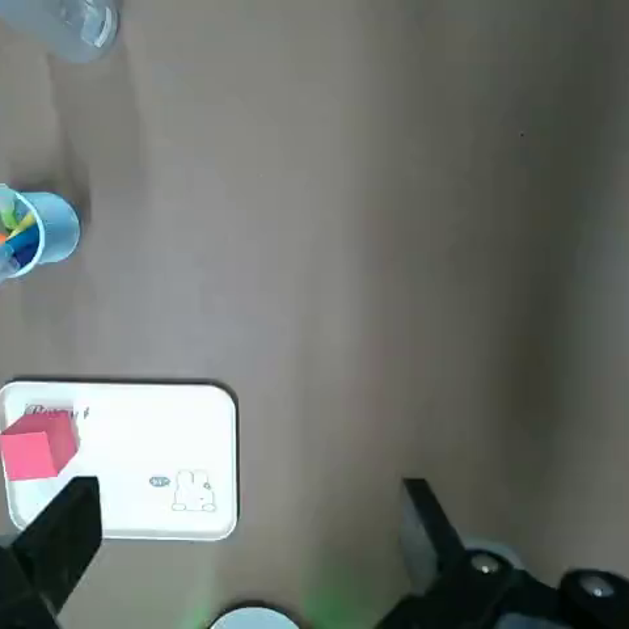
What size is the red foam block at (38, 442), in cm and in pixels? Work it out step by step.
Physical size: about 7.7 cm
Edge pixels: (34, 415), (43, 477)
Size in the image = sqrt((43 - 34)^2 + (477 - 415)^2) = 63 px
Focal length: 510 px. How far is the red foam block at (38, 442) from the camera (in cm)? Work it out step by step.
Depth = focal length * physical size / size in the image = 510 * 7.7 / 63 = 62.3 cm
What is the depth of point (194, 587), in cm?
71.1
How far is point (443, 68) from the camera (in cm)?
54.3
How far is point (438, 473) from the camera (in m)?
0.659
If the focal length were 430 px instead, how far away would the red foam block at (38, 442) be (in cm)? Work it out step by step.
Depth = focal length * physical size / size in the image = 430 * 7.7 / 63 = 52.6 cm
